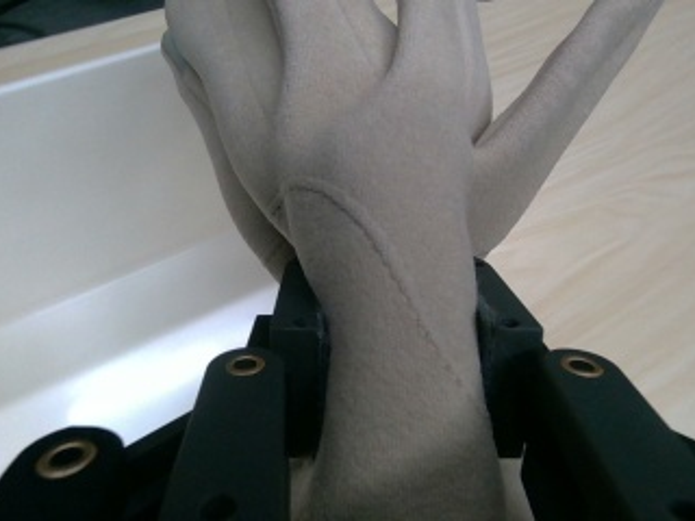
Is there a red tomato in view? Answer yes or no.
No.

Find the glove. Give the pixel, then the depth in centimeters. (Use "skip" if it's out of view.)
(394, 218), 8.4 cm

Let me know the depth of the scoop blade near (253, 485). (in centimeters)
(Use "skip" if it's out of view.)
skip

